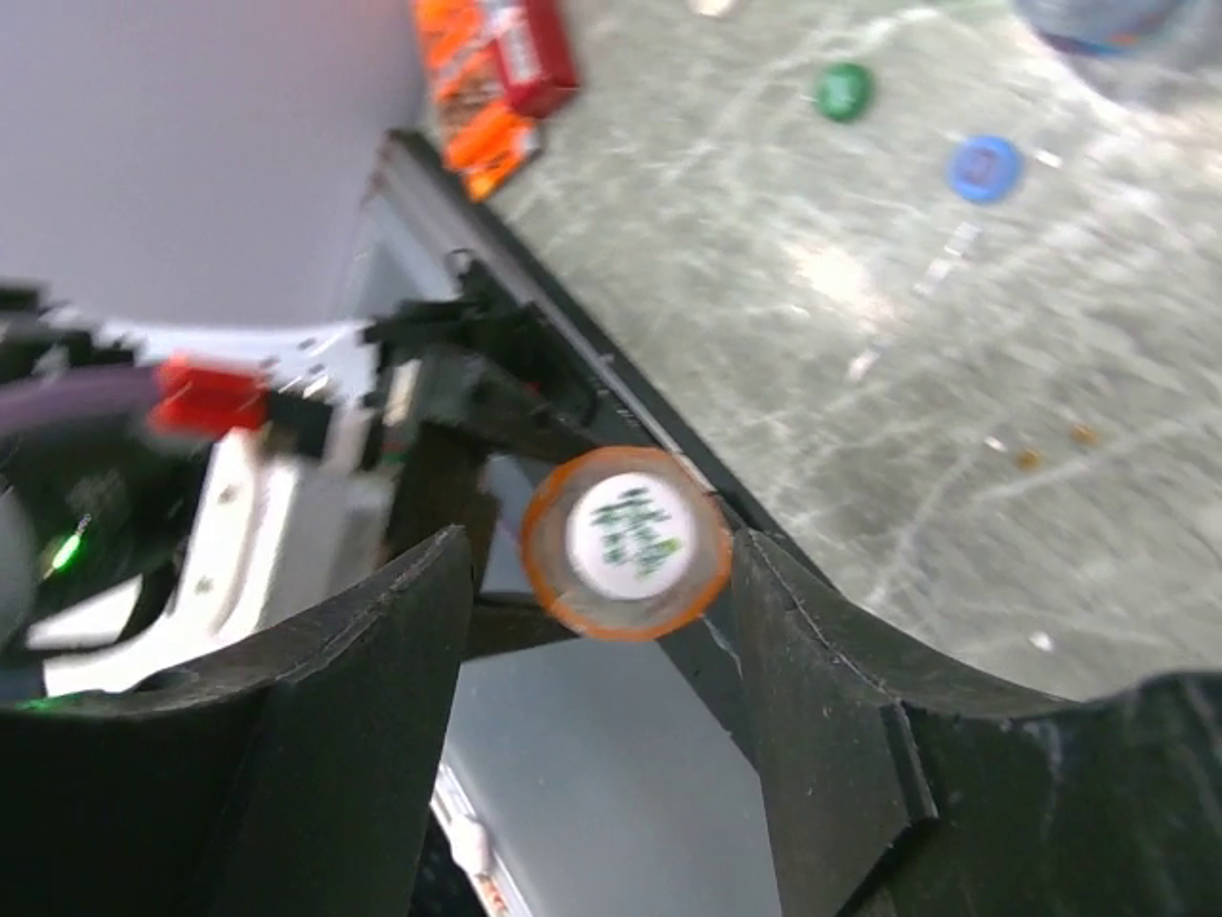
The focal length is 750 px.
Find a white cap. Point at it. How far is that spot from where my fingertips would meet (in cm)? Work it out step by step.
Where the fingertips would meet: pixel (597, 548), depth ≈ 14.9 cm
White cap: pixel (631, 533), depth ≈ 18.0 cm
Forward = object depth − fingertip depth = 18.0 − 14.9 = 3.1 cm
Right of the fingertips ≈ 0.7 cm
Down from the fingertips ≈ 0.1 cm
Total distance = √(forward² + right² + down²) = √(3.1² + 0.7² + 0.1²) = 3.2 cm
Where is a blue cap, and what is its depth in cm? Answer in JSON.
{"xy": [986, 167], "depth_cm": 37.8}
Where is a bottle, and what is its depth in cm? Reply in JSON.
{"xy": [1135, 48], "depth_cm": 32.8}
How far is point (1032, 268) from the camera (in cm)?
37.4
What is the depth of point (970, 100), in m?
0.383
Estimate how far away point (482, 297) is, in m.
0.666
